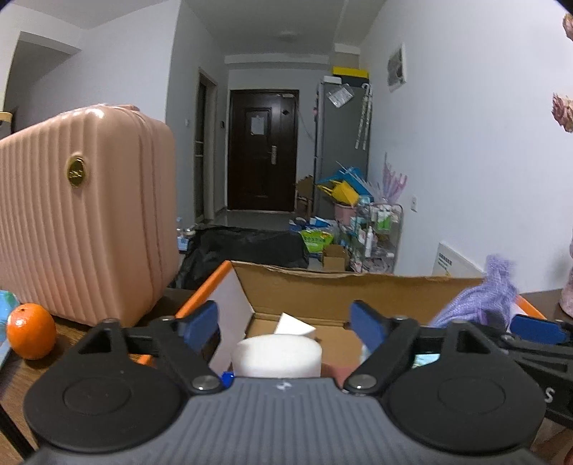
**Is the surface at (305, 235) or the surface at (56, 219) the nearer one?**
The surface at (56, 219) is the nearer one.

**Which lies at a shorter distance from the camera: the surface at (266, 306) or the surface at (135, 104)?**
It's the surface at (266, 306).

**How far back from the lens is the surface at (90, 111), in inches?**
That's 6 inches.

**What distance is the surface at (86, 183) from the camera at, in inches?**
Its depth is about 7 inches.

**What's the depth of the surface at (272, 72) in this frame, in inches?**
I'd estimate 151 inches.

